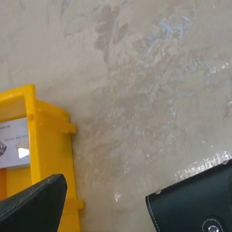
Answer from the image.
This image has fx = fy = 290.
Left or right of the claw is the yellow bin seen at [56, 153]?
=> left
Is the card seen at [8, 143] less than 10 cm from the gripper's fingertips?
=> nope
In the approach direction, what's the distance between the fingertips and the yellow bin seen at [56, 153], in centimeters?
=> 10.6 cm
